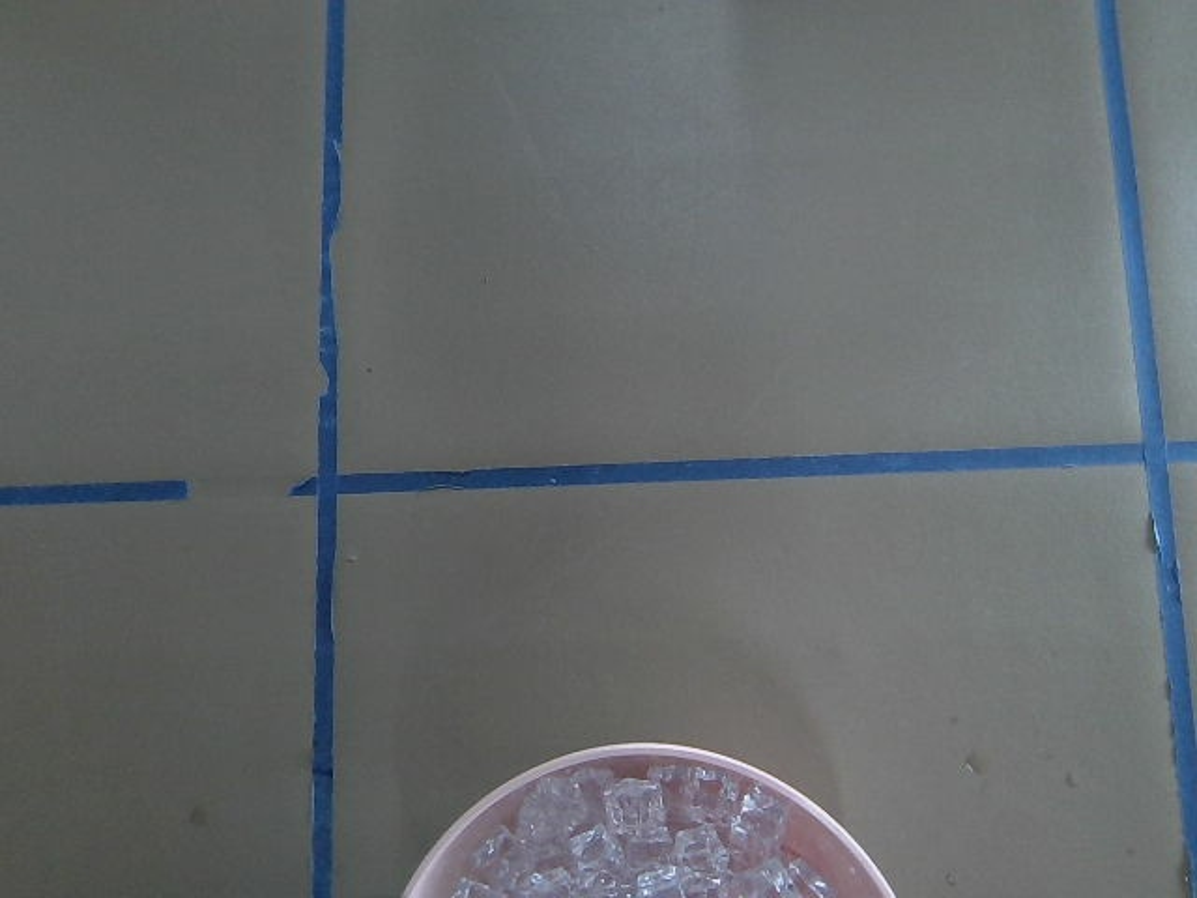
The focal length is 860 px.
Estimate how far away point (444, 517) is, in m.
0.430
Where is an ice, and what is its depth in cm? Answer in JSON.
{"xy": [633, 799], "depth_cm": 36.0}
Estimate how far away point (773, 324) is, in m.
0.433
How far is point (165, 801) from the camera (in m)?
0.420
